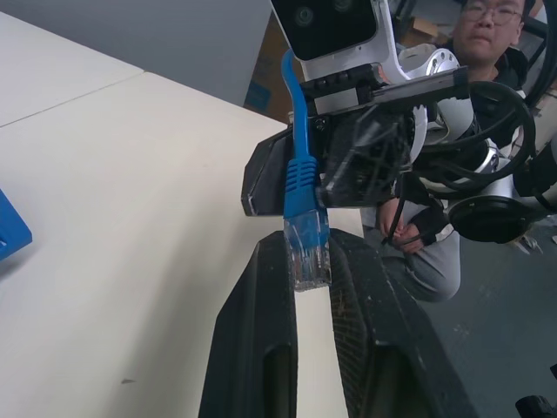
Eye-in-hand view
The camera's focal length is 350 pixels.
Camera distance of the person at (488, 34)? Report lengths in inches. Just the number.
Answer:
35.3
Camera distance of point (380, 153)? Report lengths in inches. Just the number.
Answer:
4.7
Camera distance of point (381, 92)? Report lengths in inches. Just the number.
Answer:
5.5
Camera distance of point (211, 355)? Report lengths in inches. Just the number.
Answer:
2.4
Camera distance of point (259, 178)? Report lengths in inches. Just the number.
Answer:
4.8
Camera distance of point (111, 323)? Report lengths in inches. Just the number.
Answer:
8.3
